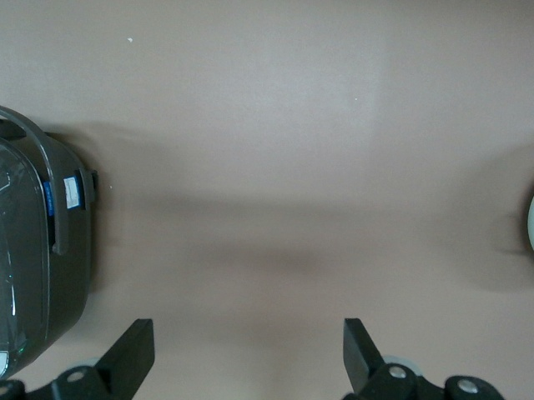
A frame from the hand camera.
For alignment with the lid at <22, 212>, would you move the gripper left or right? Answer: For the lid at <22, 212>, it's left.
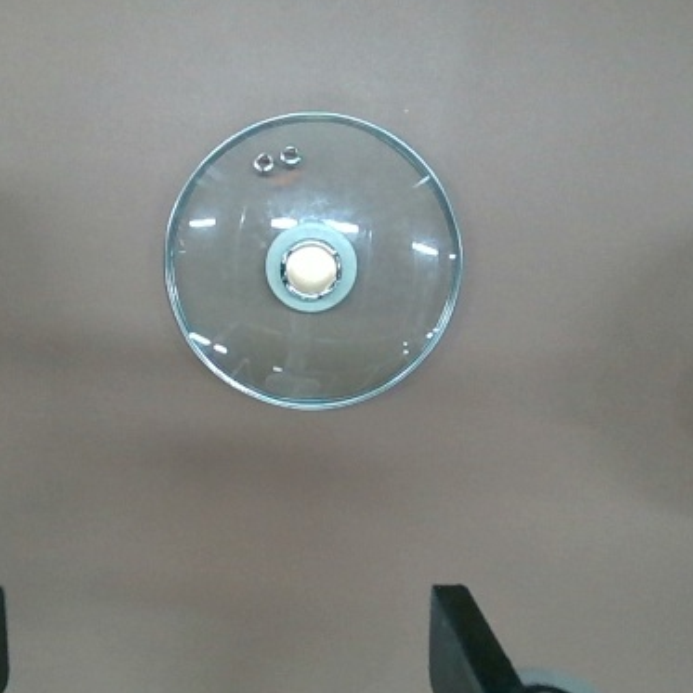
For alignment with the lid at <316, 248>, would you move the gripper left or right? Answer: For the lid at <316, 248>, it's right.
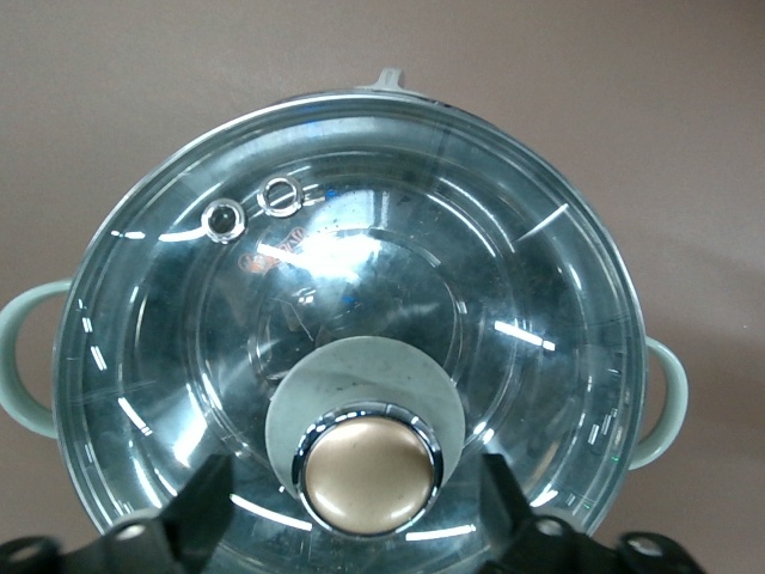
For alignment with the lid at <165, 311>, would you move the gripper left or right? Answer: For the lid at <165, 311>, it's left.
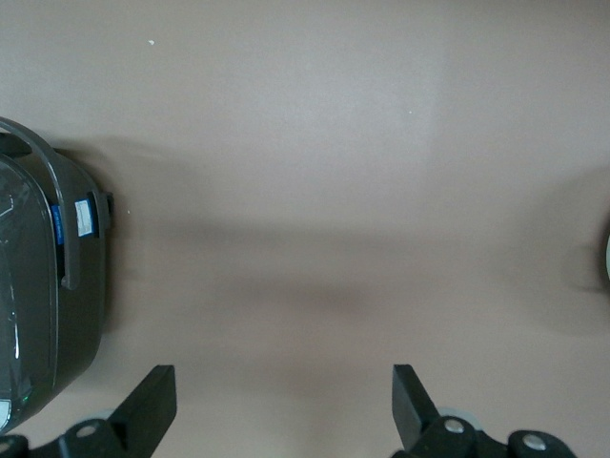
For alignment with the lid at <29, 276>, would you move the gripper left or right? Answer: For the lid at <29, 276>, it's left.
